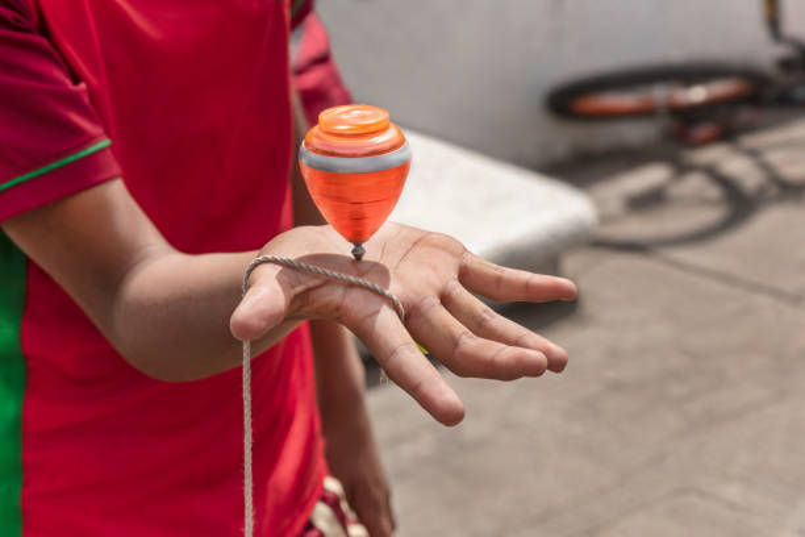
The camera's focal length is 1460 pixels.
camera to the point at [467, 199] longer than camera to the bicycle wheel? no
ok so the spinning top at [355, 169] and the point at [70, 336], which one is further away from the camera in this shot the point at [70, 336]
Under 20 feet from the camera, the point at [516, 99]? yes
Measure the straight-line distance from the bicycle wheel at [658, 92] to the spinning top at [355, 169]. about 9.0 feet
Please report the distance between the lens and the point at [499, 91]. about 10.4 feet
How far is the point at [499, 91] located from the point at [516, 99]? about 0.2 feet
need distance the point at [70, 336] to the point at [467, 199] about 5.0 feet
